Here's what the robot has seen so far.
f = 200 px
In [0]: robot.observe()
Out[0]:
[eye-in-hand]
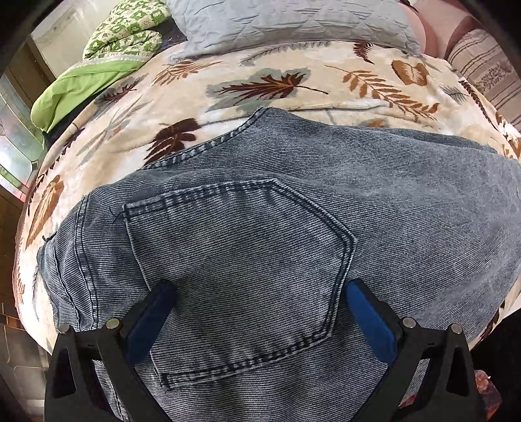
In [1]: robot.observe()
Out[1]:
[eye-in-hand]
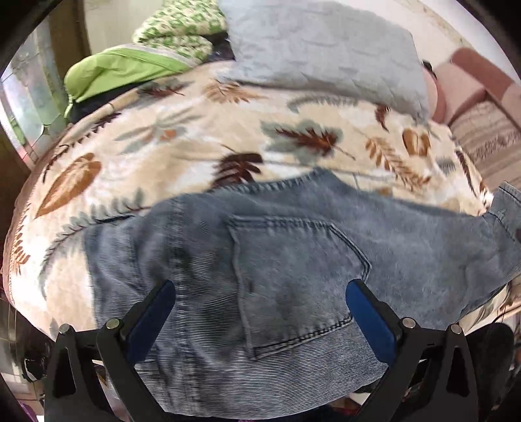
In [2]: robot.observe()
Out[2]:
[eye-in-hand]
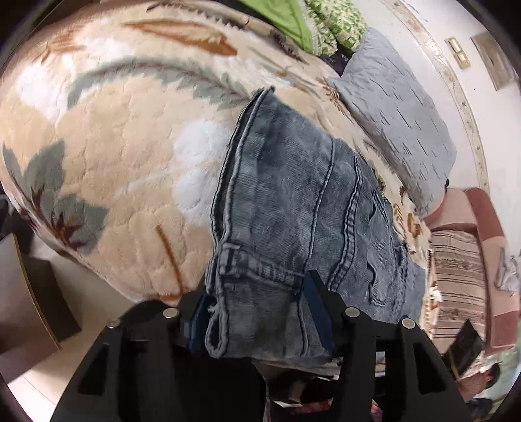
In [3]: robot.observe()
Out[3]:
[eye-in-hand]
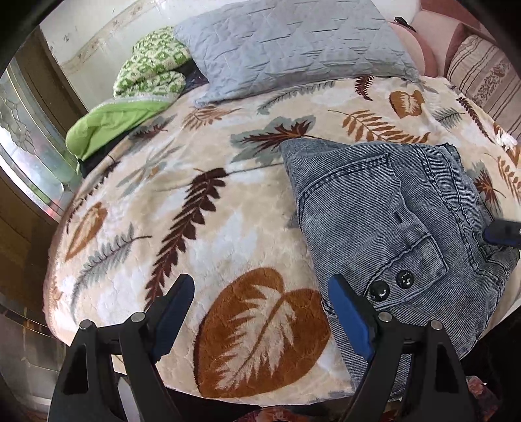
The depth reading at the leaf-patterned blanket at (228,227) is 8.6 inches.
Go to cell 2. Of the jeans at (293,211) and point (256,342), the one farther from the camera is the jeans at (293,211).
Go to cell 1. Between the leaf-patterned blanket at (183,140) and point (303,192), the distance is 7.3 inches.
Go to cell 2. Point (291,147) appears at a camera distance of 4.8 inches.
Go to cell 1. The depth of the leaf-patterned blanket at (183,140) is 10.1 inches.
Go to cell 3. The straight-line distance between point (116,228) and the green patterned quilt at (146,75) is 19.4 inches.
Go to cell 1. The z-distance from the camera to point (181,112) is 12.5 inches.
